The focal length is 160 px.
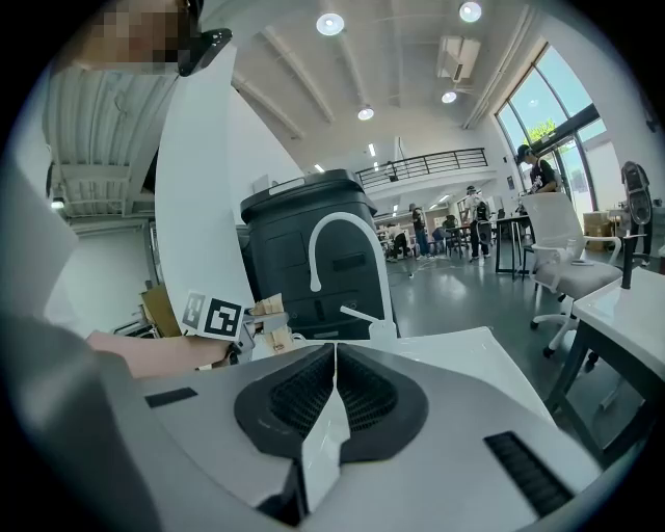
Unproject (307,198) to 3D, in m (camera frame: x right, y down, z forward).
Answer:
(-0.106, -0.244, 0.534)

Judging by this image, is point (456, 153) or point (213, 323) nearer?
point (213, 323)

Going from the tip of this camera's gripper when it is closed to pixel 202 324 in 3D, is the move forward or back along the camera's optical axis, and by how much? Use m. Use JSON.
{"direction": "forward", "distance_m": 0.071}

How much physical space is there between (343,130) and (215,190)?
6106 mm

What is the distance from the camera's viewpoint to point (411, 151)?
438.4cm

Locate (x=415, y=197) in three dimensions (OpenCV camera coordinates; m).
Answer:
(2.751, -2.417, 4.923)

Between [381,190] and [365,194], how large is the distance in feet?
16.894

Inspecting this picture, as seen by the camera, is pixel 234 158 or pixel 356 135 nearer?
pixel 234 158

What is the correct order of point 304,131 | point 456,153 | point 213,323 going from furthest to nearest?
point 304,131
point 456,153
point 213,323

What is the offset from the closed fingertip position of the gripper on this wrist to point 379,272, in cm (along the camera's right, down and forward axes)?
(8.4, -4.2, 16.9)

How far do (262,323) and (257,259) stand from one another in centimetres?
39.0

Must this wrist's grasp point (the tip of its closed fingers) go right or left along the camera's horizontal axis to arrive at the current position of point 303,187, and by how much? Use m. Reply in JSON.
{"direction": "left", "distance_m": 0.100}

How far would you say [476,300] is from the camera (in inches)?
56.57

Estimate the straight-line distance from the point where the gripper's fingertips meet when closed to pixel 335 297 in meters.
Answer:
0.468

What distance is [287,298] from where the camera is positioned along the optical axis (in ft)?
1.942

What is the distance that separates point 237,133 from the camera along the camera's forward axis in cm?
153.4

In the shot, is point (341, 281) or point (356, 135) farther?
point (356, 135)

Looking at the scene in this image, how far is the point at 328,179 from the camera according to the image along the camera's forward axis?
0.473 m

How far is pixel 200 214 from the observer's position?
1.350 feet

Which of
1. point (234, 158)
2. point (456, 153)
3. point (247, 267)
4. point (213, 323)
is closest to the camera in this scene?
point (213, 323)

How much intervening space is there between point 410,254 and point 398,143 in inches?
151.66

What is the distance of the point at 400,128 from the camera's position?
408.3 cm

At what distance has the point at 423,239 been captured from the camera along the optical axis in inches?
155.86

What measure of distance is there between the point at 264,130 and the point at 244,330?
3.185 meters

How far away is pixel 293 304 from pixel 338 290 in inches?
7.35

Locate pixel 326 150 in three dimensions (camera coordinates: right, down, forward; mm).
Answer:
(-355, -4260, 4962)

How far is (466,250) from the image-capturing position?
3397mm
